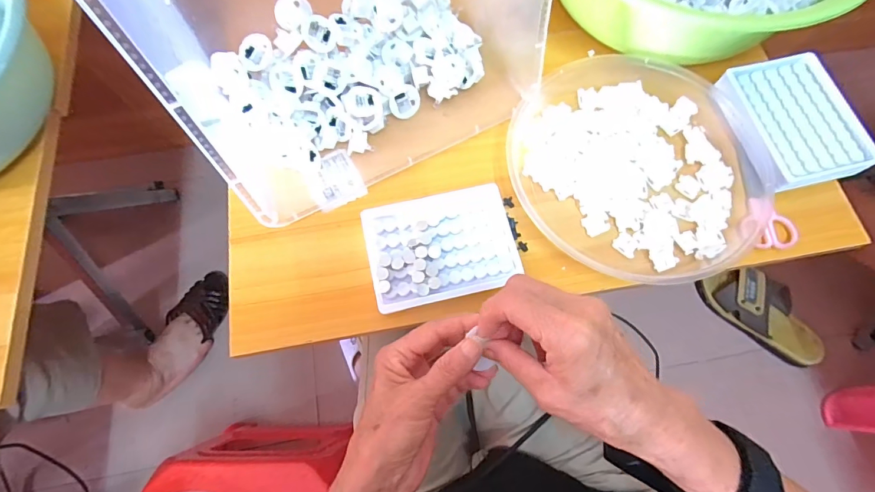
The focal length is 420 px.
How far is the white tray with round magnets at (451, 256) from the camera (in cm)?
38.2
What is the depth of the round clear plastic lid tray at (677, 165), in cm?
40.8
